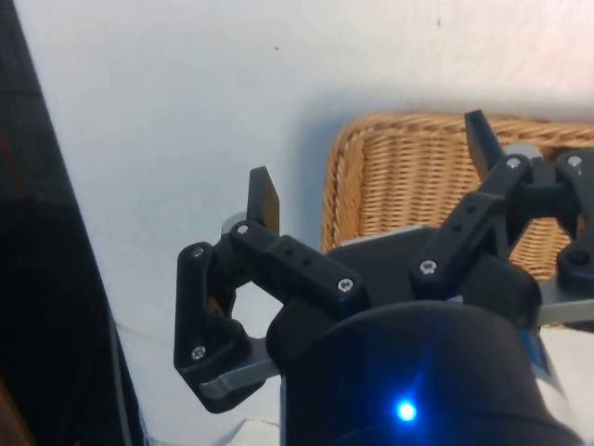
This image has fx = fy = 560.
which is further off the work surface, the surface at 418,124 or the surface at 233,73 The surface at 418,124 is higher.
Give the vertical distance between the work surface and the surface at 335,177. Its height is 6.5 cm.
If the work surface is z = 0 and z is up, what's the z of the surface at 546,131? Its height is 5.7 cm.
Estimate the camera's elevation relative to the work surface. It's 39.5 cm up.
